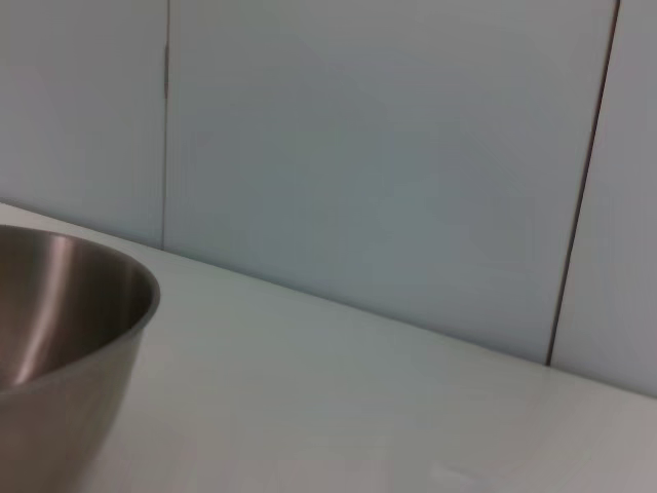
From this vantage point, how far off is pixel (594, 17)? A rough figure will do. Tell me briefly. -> Approximately 16 inches.
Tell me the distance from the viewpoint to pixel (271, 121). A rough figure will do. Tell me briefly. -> Roughly 22 inches from the viewpoint.
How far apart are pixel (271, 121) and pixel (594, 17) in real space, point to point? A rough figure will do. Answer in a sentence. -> My estimate is 11 inches.
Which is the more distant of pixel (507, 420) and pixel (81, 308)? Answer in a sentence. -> Pixel (507, 420) is deeper.
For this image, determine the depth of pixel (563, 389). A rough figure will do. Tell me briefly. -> 17 inches or so.
